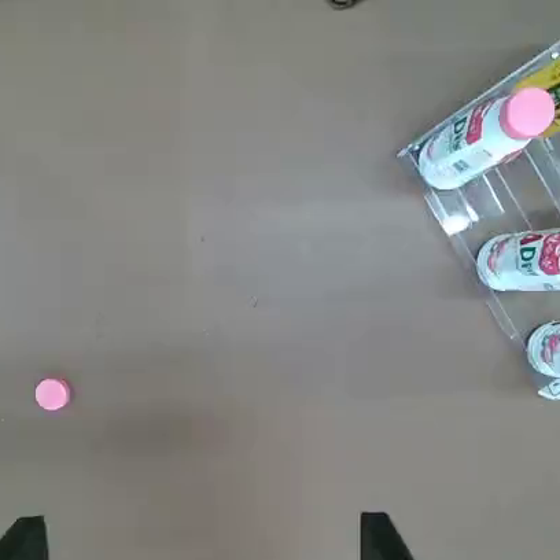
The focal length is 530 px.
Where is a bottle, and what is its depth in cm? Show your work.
Location: (497, 126)
Opposite edges: (470, 110), (501, 159)
Span in pixels = √((501 - 470)² + (159 - 110)²) = 58 px
Physical span ≈ 5.4 cm
Depth = focal length · physical span / span in pixels = 530 · 5.4 / 58 = 49.3 cm
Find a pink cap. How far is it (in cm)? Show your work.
Location: (530, 110)
Opposite edges: (511, 96), (544, 129)
Span in pixels = √((544 - 511)² + (129 - 96)²) = 47 px
Physical span ≈ 3.8 cm
Depth = focal length · physical span / span in pixels = 530 · 3.8 / 47 = 42.9 cm
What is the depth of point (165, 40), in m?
0.62
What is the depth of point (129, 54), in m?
0.62
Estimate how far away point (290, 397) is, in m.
0.66
